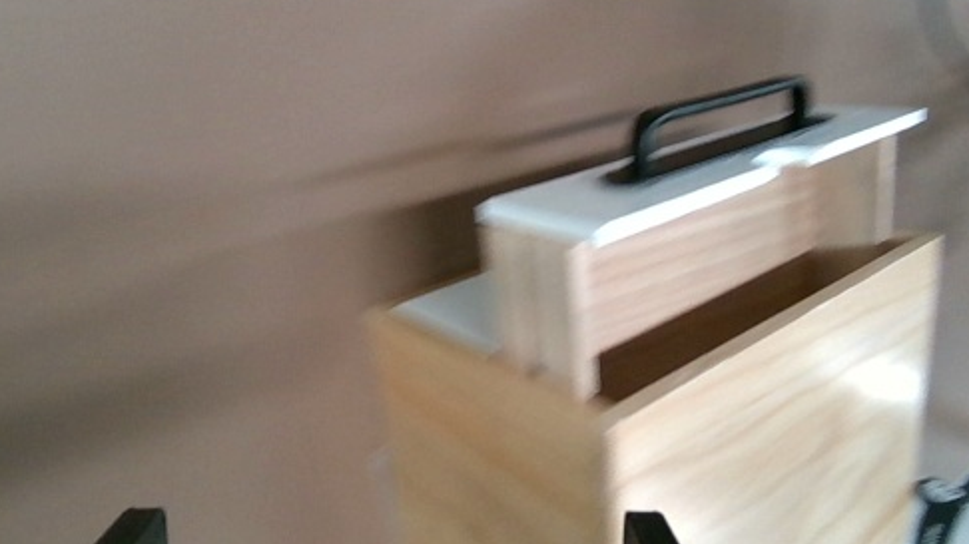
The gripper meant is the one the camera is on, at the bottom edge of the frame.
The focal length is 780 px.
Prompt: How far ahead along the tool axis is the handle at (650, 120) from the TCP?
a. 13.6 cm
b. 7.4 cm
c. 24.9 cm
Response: c

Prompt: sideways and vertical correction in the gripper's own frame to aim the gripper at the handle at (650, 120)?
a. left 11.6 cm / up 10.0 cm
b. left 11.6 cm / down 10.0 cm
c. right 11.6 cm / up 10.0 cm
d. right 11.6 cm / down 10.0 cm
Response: c

